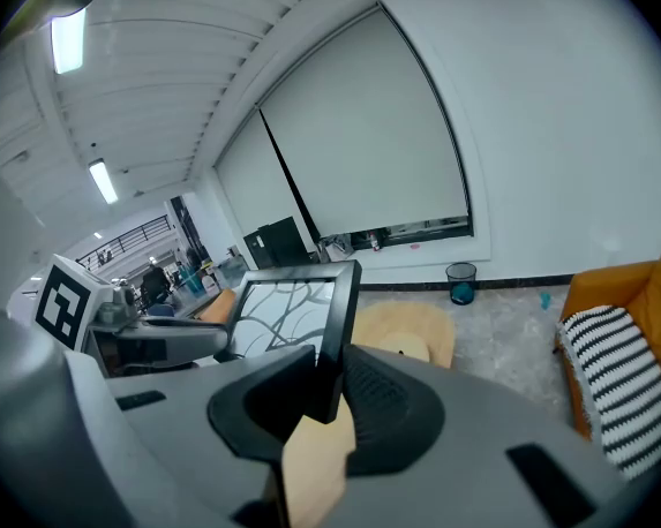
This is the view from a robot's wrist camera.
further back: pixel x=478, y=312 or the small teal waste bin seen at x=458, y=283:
The small teal waste bin seen at x=458, y=283
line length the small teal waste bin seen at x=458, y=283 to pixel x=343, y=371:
150 cm
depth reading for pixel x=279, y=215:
242 cm
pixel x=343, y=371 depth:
10 cm
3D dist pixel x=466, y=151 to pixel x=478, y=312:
111 cm
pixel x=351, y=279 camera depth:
12 cm
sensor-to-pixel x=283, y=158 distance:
191 cm
